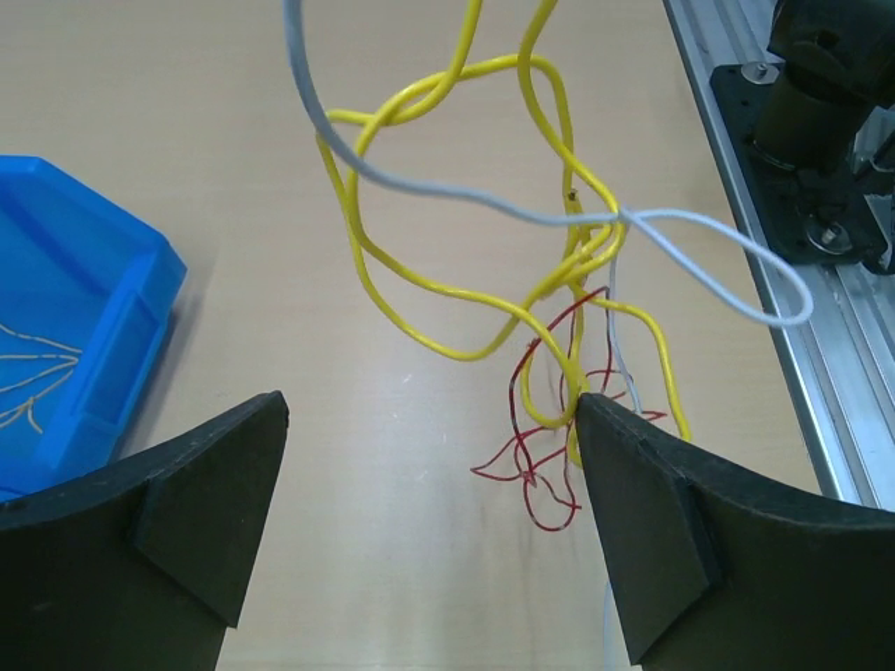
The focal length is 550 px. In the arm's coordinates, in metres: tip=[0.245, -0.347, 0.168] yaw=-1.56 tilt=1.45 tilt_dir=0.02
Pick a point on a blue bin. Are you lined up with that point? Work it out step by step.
Blue bin: pixel (91, 280)
Where the gripper would land, going straight down: (462, 534)
Gap right in the picture ~ -0.230 m
Gap up in the picture ~ 0.150 m
Picture right, in the arm's axes = (cos(yaw), sin(yaw)) = (cos(-1.56), sin(-1.56)) = (0.011, -1.000)
Picture up, in the arm's axes = (-sin(yaw), cos(yaw)) = (1.000, 0.011)
Move = gap right * picture right + gap up * picture up = -0.230 * (0.011, -1.000) + 0.150 * (1.000, 0.011) = (0.147, 0.232) m
Goal = tip + move = (0.245, -0.347) + (0.147, 0.232) = (0.392, -0.115) m
Length of the move = sqrt(0.147**2 + 0.232**2) = 0.275 m
Lined up (within 0.02 m)? 0.275 >= 0.02, so no
